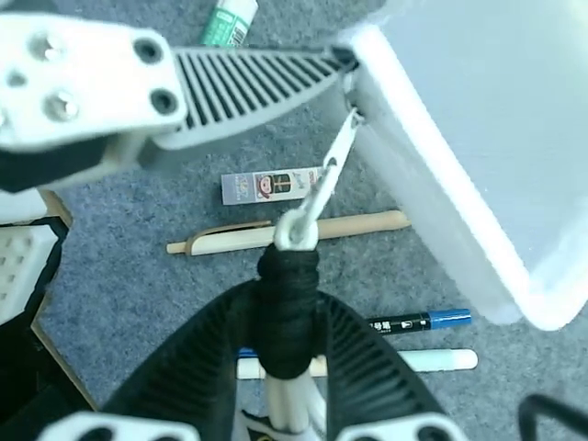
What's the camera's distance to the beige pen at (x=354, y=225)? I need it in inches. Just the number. 9.1
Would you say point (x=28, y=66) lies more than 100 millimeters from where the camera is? no
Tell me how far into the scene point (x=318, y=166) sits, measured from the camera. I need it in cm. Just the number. 23.7
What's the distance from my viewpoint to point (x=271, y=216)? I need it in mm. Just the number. 238
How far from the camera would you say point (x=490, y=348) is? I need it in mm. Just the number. 253
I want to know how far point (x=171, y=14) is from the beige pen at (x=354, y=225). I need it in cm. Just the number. 15.2
